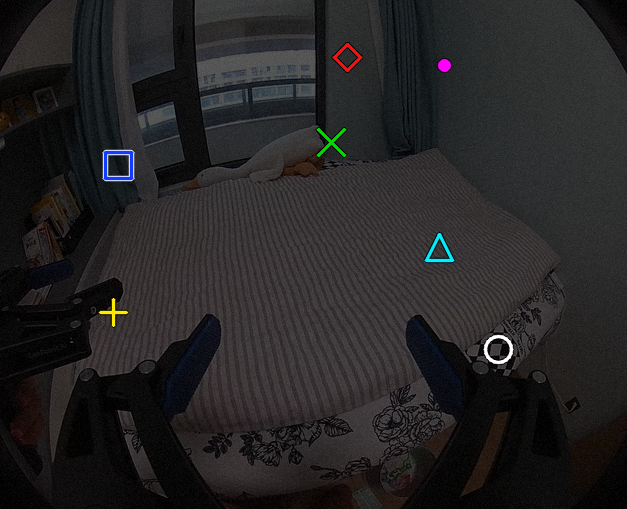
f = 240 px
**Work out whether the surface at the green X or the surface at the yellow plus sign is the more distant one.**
The surface at the green X

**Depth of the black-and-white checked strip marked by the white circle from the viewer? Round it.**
51cm

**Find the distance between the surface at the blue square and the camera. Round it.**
92cm

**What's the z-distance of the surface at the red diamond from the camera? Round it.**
109cm

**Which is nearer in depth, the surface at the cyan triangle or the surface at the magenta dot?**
The surface at the cyan triangle

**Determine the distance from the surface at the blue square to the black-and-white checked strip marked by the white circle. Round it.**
180cm

